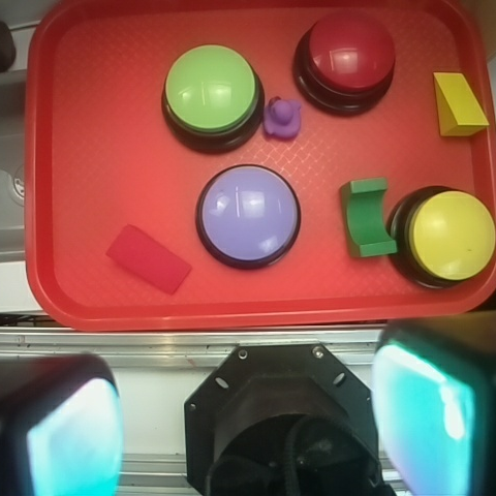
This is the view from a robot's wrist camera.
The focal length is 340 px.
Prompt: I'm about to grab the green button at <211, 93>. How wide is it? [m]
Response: 0.072 m.

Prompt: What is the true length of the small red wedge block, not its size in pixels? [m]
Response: 0.063 m.

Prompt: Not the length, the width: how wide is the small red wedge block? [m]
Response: 0.032 m.

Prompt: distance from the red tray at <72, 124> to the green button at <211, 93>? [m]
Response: 0.130 m.

